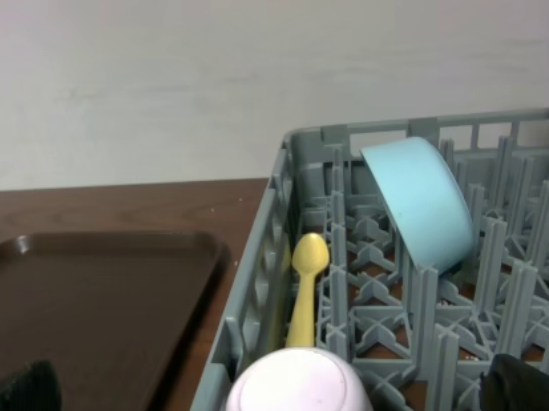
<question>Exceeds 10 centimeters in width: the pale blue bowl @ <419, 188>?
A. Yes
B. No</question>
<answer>B. No</answer>
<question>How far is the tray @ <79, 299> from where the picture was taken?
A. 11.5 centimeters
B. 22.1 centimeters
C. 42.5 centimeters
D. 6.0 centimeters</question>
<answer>C. 42.5 centimeters</answer>
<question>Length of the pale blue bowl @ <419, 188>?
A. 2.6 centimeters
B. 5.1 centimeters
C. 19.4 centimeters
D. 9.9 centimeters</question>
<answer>D. 9.9 centimeters</answer>
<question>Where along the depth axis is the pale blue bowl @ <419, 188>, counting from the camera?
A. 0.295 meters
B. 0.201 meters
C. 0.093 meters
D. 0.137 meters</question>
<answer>A. 0.295 meters</answer>
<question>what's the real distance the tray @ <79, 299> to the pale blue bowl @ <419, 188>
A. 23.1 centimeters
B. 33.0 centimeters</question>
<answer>B. 33.0 centimeters</answer>
